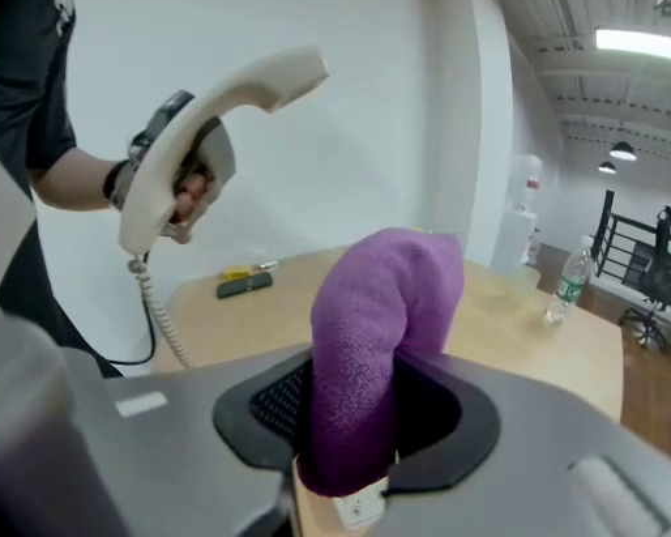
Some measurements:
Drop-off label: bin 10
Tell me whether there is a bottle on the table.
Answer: Yes, there is a bottle on the table.
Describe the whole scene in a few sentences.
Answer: A grey gripper with black jaws holds a soft purple item above a light wooden table. On the left, a person in dark clothing holds up a cream telephone handset with a coiled cord. The table also has a few small items and a clear bottle on it, and behind it are white walls, hanging lamps and an office chair.
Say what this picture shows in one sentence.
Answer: It shows a gripper holding something soft and purple over a table while a person nearby holds a phone handset.
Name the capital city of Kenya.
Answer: Nairobi
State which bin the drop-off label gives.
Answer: Bin 10
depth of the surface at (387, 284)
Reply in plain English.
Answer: By my estimate, the surface at (387, 284) is 4 in from the camera.
